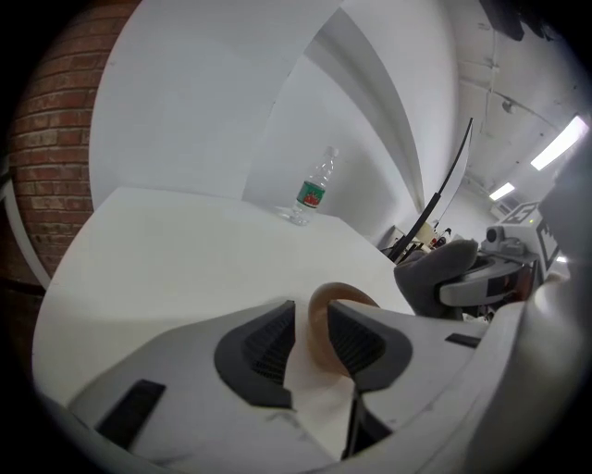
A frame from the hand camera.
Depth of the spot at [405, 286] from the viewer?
4.6 in

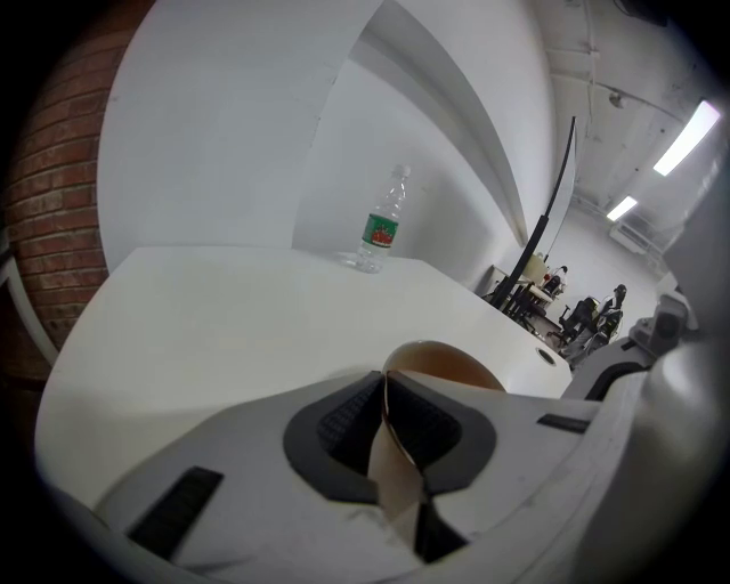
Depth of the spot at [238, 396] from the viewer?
3.8 in

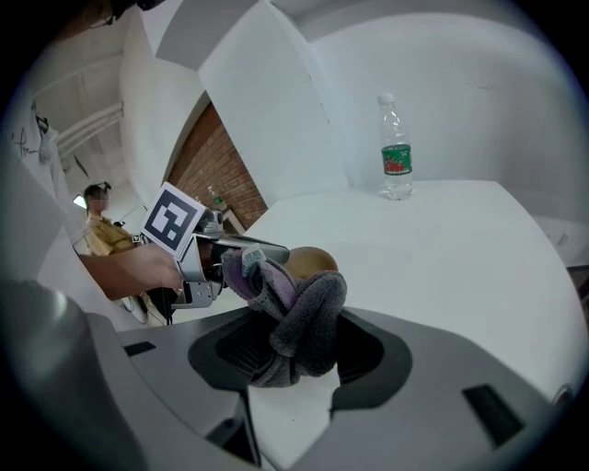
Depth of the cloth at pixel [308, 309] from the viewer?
3.2 in

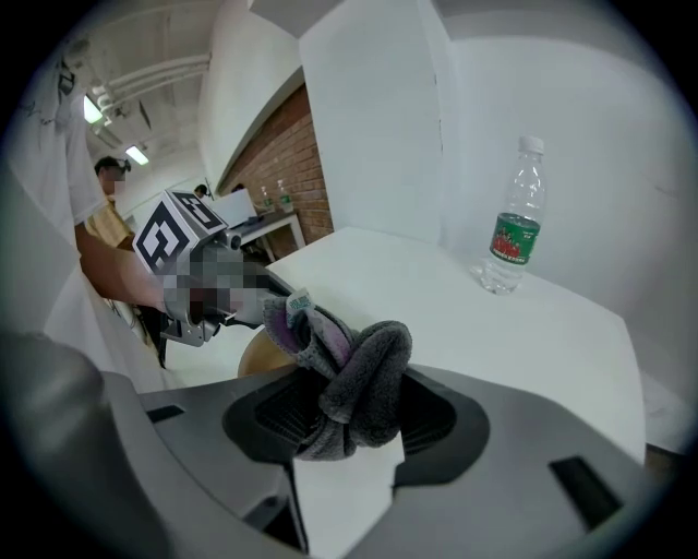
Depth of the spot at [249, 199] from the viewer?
41.7 in

